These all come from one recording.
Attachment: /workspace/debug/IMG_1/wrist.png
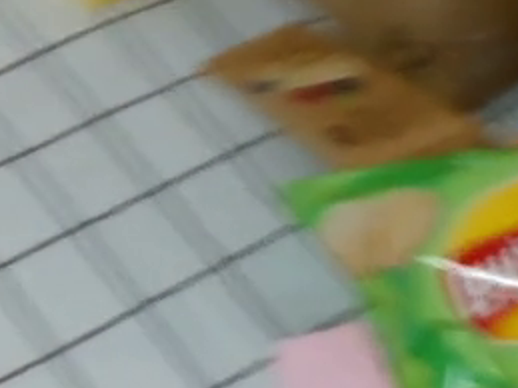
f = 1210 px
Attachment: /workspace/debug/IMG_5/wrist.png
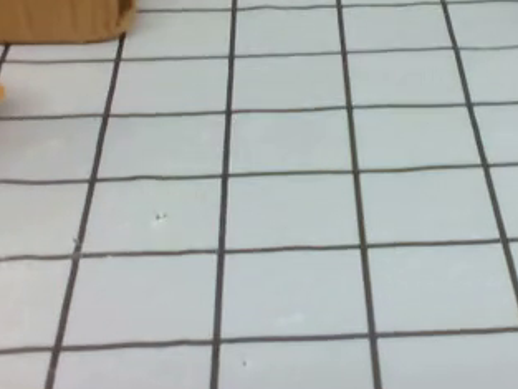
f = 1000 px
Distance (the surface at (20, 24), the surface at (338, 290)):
190 mm
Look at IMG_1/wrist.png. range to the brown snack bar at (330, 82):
528 mm
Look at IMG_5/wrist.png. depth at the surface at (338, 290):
338 mm
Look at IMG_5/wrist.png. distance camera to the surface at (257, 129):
400 mm
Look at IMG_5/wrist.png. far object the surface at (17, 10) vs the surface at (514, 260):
the surface at (17, 10)
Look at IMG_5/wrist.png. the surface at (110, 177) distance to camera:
382 mm
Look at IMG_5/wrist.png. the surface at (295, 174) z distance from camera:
381 mm
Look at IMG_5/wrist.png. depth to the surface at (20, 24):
434 mm
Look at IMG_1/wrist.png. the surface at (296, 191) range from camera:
463 mm
